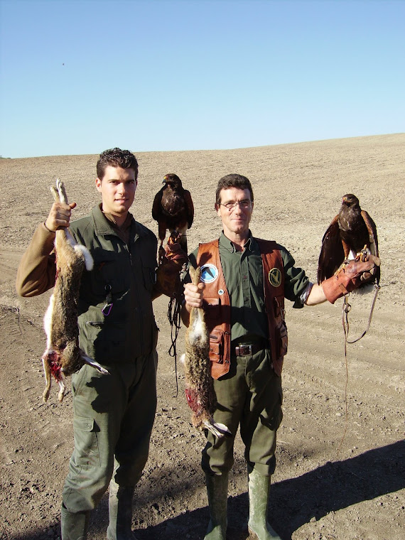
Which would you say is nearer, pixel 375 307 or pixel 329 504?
pixel 329 504

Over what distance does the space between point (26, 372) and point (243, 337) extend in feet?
12.4

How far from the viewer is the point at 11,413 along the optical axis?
199 inches

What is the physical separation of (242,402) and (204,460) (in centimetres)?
48

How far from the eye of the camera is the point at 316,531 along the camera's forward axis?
344cm

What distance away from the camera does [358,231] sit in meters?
3.65

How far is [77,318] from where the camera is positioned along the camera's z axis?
2986 mm

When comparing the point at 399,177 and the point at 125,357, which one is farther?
the point at 399,177

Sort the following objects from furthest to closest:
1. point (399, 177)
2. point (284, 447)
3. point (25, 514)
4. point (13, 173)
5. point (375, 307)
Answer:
point (13, 173), point (399, 177), point (375, 307), point (284, 447), point (25, 514)

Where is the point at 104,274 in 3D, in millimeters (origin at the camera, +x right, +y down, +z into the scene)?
(-587, 28, 2982)

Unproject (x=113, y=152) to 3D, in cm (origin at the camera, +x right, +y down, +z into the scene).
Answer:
(-54, -72, 304)

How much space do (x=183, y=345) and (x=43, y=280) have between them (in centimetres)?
401

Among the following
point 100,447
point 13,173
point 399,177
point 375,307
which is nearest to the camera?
point 100,447

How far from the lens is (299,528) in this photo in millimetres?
3473

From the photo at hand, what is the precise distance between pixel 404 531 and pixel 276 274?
196 centimetres

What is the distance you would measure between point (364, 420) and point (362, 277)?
2.22 metres

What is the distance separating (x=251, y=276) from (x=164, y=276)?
1.89ft

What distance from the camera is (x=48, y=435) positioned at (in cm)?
464

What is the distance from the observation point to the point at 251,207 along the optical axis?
3225 mm

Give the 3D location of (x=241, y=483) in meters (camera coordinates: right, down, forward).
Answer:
(0.31, 1.69, 3.95)

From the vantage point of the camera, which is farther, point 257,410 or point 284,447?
point 284,447

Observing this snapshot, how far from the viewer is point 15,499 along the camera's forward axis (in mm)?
3775

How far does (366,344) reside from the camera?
254 inches
